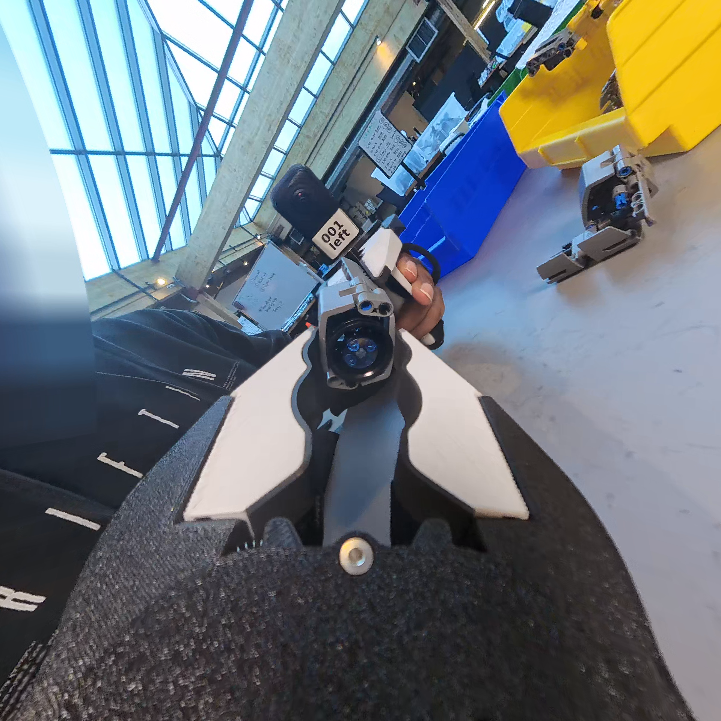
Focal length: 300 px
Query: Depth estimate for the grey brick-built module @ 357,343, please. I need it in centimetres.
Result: 13.3cm
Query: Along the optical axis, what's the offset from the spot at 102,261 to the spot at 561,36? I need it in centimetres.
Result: -436.7cm
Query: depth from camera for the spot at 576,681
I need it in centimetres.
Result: 3.9cm
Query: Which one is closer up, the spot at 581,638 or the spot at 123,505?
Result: The spot at 581,638
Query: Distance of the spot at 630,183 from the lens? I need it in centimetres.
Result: 18.2cm
